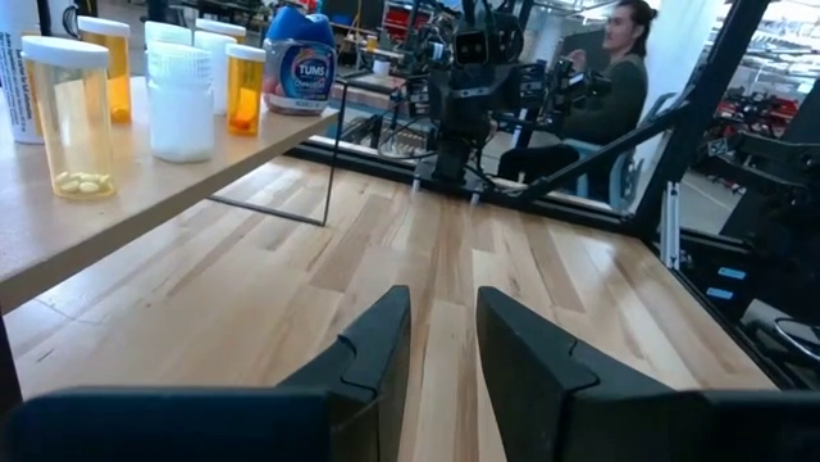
[request] The yellow bottle located at 246,57 is the target. Which way does the white cap located at 58,51 have to move in the image to reach it, right or left?
[reply] Right.
[request] Going by the photo, to move the yellow bottle located at 246,57 to where the white bottle located at 23,121 is, would you go right or left?
[reply] Left.
[request] Is the yellow bottle located at 246,57 too wide for the jaws at an opening of 4 cm?
[reply] No.
